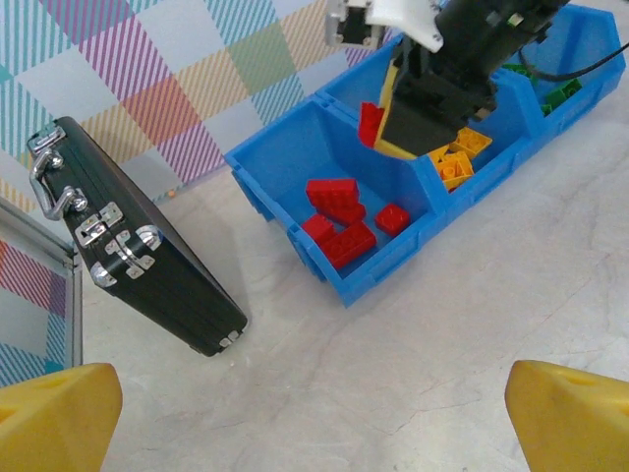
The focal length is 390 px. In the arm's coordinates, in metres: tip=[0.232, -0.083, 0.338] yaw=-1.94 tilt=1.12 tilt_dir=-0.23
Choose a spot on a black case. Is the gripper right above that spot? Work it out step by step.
Black case: at (139, 260)
Spot straight below the gripper: below the picture
Gap right in the picture ≈ -0.177 m
Gap up in the picture ≈ 0.146 m
Picture right, in the arm's axes = (cos(yaw), sin(yaw)) = (cos(-1.94), sin(-1.94)) = (-0.361, -0.933)
Picture up, in the arm's axes = (-sin(yaw), cos(yaw)) = (0.933, -0.361)
Move = gap right · picture right + gap up · picture up = -0.177 · (-0.361, -0.933) + 0.146 · (0.933, -0.361) = (0.200, 0.112) m
New position = tip + move = (0.232, -0.083) + (0.200, 0.112) = (0.432, 0.029) m
Distance to move = √(0.200² + 0.112²) = 0.229 m
Lined up (within 0.02 m)? 0.229 ≥ 0.02, so no
